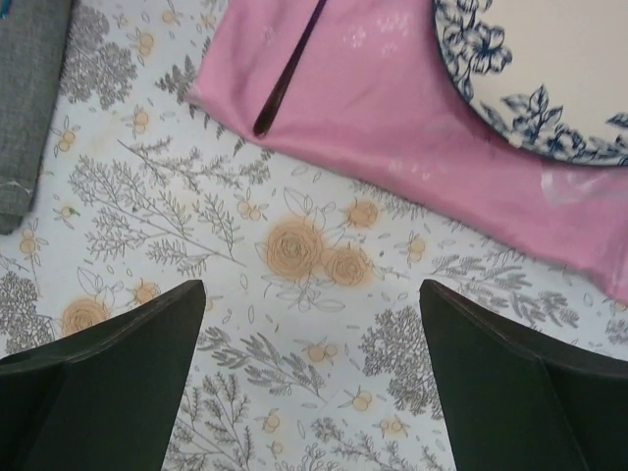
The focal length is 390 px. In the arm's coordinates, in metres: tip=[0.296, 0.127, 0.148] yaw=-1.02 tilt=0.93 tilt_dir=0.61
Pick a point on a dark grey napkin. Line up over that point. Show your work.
Dark grey napkin: pixel (33, 31)
Where the gripper would land: (327, 276)
Error right in the picture ≈ -0.210 m
Error up in the picture ≈ 0.175 m
Picture right, in the arm's axes = (cos(yaw), sin(yaw)) = (cos(-1.02), sin(-1.02)) = (0.523, -0.852)
Picture up, in the arm's axes = (-sin(yaw), cos(yaw)) = (0.852, 0.523)
Move = error right * picture right + error up * picture up = -0.210 * (0.523, -0.852) + 0.175 * (0.852, 0.523) = (0.039, 0.270) m
Target = tip + move = (0.296, 0.127) + (0.039, 0.270) = (0.335, 0.397) m
Length of the move = sqrt(0.039^2 + 0.270^2) = 0.273 m
Lined up already (within 0.02 m)? 0.273 >= 0.02, so no
